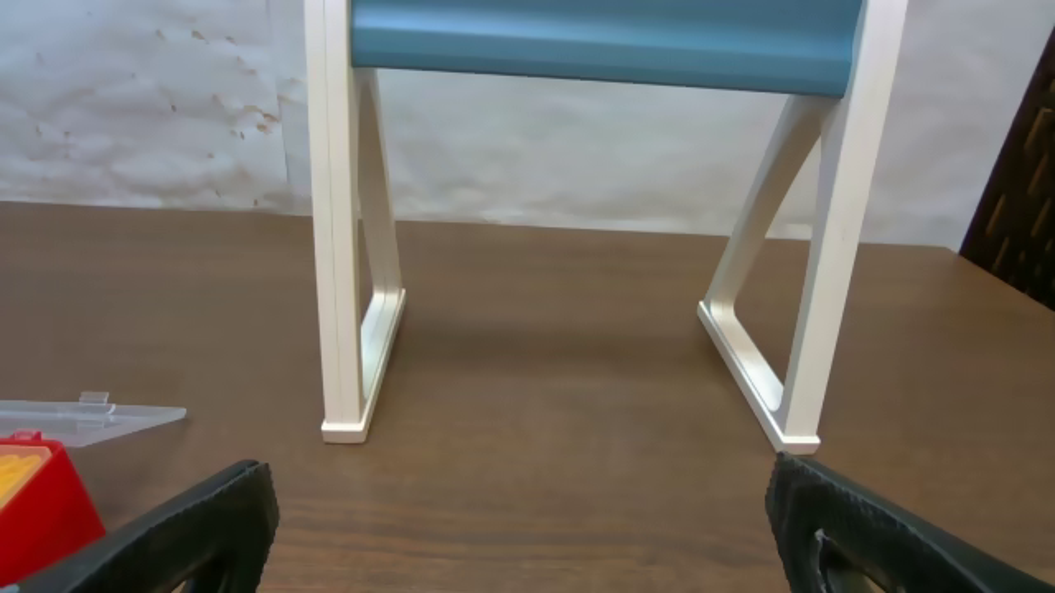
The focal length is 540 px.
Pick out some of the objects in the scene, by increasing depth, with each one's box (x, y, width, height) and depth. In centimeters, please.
red plastic box: [0, 433, 106, 153], 23.7 cm
clear plastic lid: [0, 392, 186, 56], 32.5 cm
dark brown woven object: [961, 31, 94, 279], 68.3 cm

